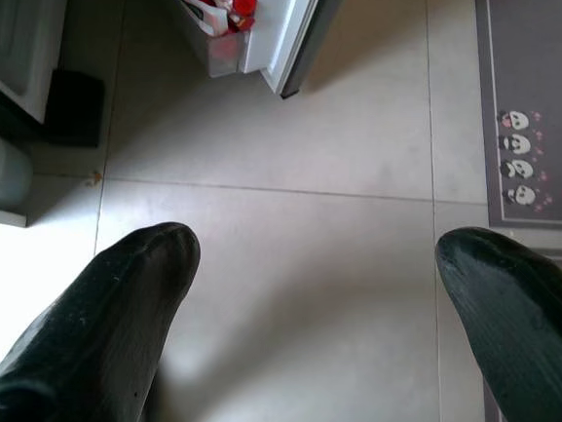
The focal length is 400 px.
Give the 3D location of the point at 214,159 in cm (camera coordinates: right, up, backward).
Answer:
(-11.1, 8.7, -65.6)

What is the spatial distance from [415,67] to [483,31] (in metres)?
0.185

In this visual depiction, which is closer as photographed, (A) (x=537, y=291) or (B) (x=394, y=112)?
(A) (x=537, y=291)

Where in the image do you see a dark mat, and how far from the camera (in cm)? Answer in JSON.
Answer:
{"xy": [535, 96], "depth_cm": 79.6}

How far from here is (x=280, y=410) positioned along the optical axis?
2.033 feet

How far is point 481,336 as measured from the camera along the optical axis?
8.3 cm

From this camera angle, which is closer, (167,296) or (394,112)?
(167,296)

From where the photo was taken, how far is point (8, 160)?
52.8cm

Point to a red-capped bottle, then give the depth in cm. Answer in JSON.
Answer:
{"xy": [243, 7], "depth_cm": 44.7}

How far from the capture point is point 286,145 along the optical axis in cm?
68.1

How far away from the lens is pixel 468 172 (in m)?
0.747

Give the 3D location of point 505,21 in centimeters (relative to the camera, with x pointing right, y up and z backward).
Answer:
(48.0, 40.5, -81.6)

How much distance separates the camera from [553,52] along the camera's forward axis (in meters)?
0.821

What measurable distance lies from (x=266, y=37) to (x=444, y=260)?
504 millimetres

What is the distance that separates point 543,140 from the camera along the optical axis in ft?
2.575

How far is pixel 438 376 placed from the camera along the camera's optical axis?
2.251ft

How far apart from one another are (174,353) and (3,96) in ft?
1.372

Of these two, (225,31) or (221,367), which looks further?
(221,367)
